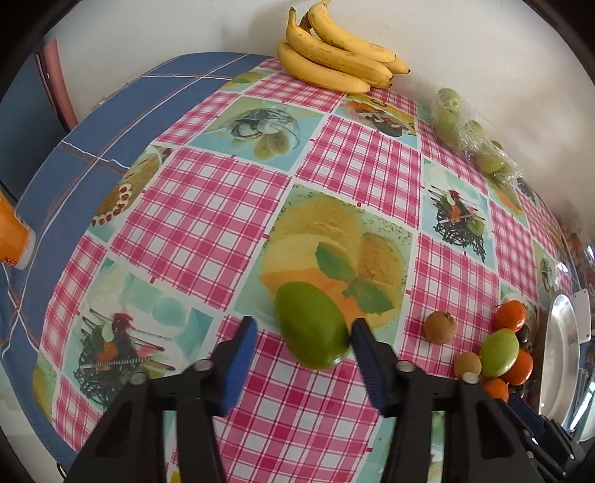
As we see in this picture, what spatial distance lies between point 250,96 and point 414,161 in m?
0.228

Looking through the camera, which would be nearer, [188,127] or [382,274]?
[382,274]

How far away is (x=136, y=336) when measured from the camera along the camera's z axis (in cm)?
12.3

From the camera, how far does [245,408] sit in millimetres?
119

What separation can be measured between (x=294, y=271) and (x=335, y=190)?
8.4cm

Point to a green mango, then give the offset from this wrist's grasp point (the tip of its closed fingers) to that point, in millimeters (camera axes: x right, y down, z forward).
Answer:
[312,325], offset (6, -1, -14)

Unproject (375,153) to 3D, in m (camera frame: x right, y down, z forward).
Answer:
(0.081, -0.119, 0.222)

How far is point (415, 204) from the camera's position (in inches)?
7.99

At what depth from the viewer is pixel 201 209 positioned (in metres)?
0.169

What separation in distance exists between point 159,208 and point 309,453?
21.9 cm

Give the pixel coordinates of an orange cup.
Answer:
(11,238)

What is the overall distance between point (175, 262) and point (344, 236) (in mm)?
130

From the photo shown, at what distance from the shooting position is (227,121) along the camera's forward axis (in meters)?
0.215

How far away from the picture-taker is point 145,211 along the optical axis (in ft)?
0.528

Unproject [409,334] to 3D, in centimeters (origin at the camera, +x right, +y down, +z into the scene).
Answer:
(8.2, 5.5, 15.3)

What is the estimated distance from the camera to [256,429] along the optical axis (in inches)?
4.49

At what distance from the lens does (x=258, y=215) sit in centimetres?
17.4

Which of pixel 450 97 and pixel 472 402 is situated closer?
pixel 472 402

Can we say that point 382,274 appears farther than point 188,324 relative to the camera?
Yes
